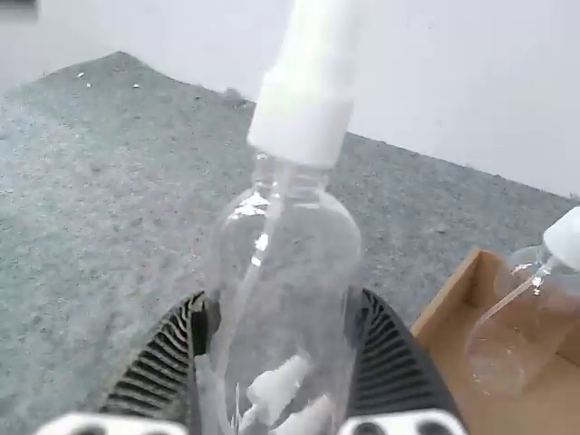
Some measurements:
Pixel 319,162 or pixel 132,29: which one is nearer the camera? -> pixel 319,162
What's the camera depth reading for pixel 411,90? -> 0.426 m
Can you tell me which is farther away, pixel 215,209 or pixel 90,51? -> pixel 90,51
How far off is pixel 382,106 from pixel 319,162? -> 0.393 m
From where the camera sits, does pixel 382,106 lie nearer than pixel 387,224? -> no
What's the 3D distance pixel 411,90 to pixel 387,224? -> 0.157 m
